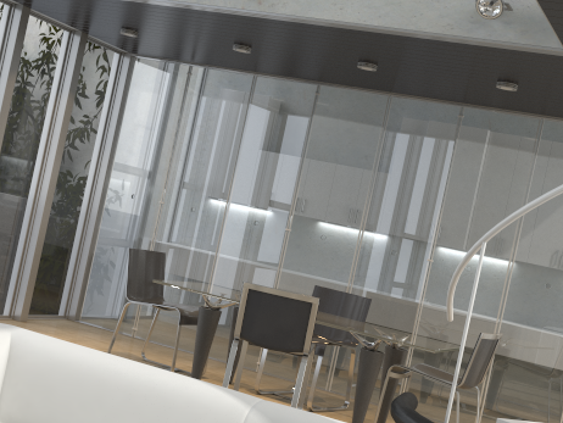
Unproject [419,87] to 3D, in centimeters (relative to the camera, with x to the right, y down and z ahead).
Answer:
(113, -102, 889)

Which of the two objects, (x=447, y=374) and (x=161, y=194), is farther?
(x=161, y=194)

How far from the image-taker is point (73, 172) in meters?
10.3

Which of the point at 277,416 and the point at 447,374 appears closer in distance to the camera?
the point at 277,416

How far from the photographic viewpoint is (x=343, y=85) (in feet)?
32.0

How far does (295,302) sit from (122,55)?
4.21 m

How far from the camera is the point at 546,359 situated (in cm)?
891

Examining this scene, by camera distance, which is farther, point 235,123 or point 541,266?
point 235,123

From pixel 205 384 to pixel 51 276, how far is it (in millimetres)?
6475

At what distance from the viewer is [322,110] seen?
980 centimetres

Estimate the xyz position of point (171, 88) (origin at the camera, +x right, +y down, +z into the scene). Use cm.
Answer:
(-107, -119, 1040)

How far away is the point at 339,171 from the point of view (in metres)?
9.71

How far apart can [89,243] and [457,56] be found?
15.5 ft

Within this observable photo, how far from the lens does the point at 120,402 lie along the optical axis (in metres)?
4.06

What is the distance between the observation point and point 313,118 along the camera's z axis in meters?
9.82

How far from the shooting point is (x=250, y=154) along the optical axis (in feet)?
33.0

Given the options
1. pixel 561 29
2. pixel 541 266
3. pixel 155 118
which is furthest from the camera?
pixel 155 118

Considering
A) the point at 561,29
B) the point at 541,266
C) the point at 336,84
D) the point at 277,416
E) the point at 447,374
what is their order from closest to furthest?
the point at 277,416 → the point at 561,29 → the point at 447,374 → the point at 541,266 → the point at 336,84

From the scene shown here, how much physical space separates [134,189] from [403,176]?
8.80 ft

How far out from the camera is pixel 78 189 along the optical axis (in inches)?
410

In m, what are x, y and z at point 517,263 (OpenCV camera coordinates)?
(1.96, 0.44, 9.09)

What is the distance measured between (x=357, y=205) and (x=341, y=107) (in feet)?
2.94

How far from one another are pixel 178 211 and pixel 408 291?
2363 mm
